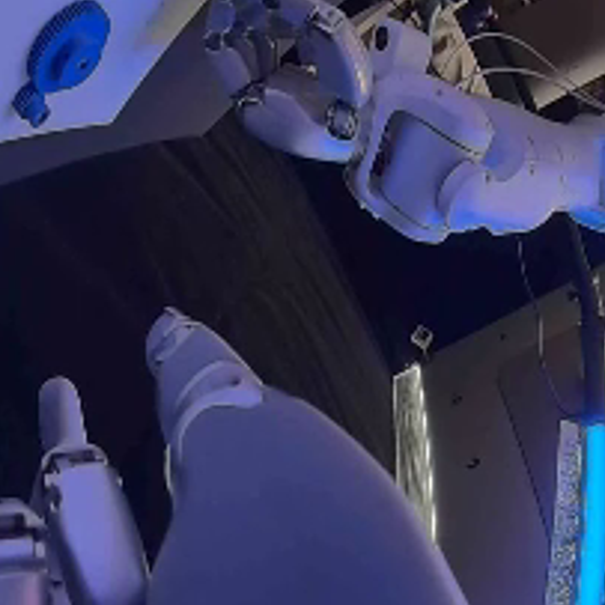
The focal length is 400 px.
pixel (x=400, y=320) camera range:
117.9 inches.
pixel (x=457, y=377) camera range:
106.0 inches.
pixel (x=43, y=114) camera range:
10.0 inches.
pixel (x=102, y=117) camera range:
15.8 inches.
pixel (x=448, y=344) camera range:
117.5 inches.
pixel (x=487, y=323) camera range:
113.6 inches.
